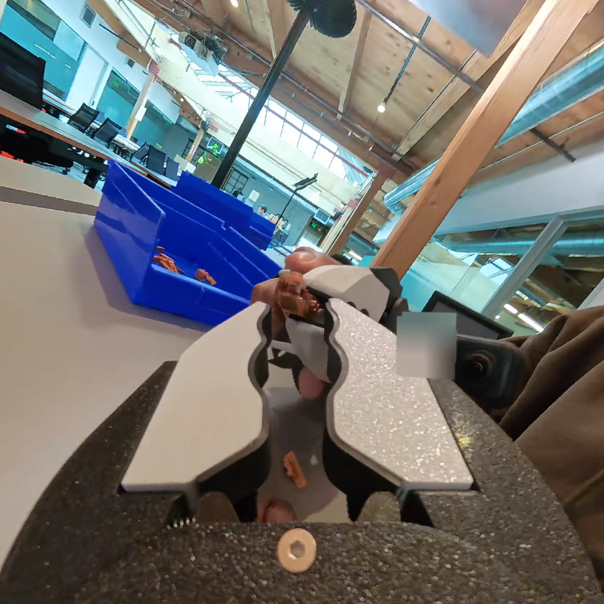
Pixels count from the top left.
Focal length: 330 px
From the viewpoint of this photo, the table at [17, 318] is 227 millimeters away.
From the viewpoint of this photo, the point at [336, 60] is 4771 millimeters away.
The distance between the lens and the point at [19, 440] is 149 millimeters.
The distance between the camera and the point at [22, 491] comes out to 130 millimeters.
From where the picture was taken, the point at [338, 72] is about 5026 millimeters away.
From the viewpoint of this photo, the point at [259, 107] is 1618 millimeters away.
